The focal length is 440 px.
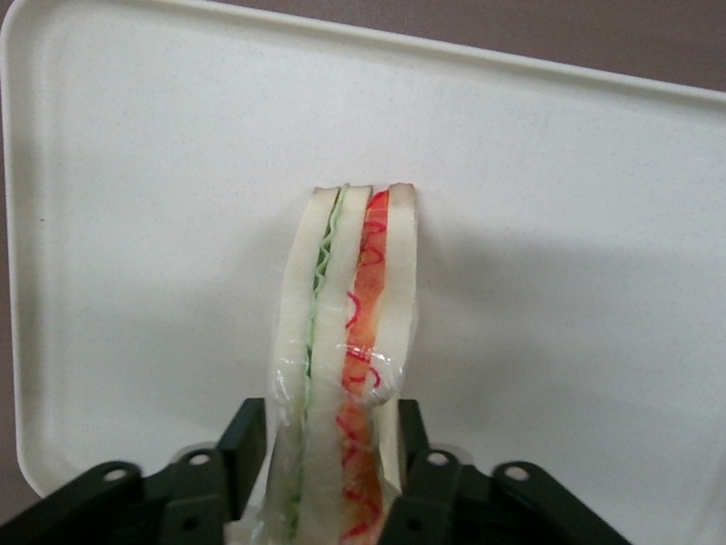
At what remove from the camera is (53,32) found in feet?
0.627

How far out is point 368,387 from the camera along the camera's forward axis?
0.472ft

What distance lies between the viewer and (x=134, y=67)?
0.634ft

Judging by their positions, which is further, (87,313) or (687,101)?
(87,313)

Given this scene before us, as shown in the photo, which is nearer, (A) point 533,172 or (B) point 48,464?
(A) point 533,172

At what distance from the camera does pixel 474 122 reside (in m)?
0.189

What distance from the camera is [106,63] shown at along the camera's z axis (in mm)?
193

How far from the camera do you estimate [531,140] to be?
18.9 cm

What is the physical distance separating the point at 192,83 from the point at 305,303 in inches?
4.58

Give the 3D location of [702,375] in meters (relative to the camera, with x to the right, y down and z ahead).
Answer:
(0.162, 0.046, 0.210)

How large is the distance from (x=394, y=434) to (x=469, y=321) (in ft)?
0.272

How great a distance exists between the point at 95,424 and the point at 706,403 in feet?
1.043

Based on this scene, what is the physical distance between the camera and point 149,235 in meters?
0.213

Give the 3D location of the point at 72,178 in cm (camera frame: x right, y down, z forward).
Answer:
(-14.0, -4.7, 20.8)

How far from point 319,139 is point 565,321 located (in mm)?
142

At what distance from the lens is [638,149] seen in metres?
0.187

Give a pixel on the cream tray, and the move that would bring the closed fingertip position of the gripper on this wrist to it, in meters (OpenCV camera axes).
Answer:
(567,228), offset (0.103, -0.075, 0.034)

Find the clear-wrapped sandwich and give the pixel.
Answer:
[347, 330]
